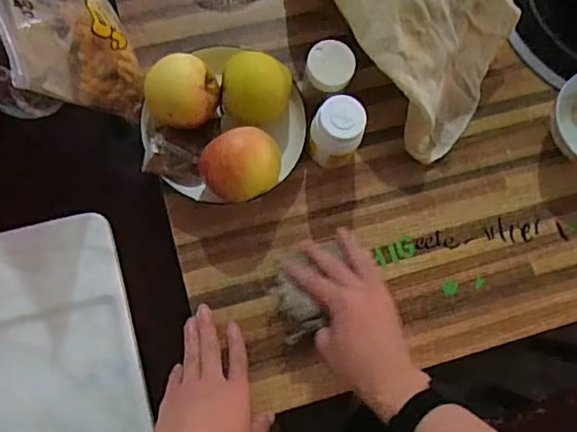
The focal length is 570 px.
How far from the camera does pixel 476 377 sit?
1.30 m

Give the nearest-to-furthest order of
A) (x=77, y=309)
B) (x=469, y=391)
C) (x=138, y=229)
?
(x=77, y=309), (x=138, y=229), (x=469, y=391)

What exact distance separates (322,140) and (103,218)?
244mm

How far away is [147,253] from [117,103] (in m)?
0.17

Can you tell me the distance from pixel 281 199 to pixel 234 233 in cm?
6.4

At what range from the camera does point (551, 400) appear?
1.02 meters

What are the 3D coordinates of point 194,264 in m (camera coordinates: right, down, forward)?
(-0.099, 0.052, 0.611)

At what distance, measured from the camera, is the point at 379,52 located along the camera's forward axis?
57.0 centimetres

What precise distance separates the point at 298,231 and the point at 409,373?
0.662ft

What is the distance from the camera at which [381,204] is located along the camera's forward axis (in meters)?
0.64

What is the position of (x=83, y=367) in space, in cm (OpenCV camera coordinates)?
(-20.5, 15.2, 58.2)

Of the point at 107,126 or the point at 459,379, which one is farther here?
the point at 459,379

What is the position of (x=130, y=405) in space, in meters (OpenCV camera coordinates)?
(-0.157, 0.188, 0.575)

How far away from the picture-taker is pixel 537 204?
2.112ft

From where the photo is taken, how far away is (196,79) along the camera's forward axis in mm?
569

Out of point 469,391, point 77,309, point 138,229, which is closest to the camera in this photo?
point 77,309

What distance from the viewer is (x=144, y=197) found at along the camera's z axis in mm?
642

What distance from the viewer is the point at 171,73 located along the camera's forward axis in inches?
22.15

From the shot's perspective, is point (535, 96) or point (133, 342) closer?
point (133, 342)

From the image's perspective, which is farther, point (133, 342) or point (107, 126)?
point (107, 126)

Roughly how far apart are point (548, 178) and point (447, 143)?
0.12 meters

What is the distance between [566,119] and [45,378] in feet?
2.04

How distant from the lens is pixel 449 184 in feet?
2.12
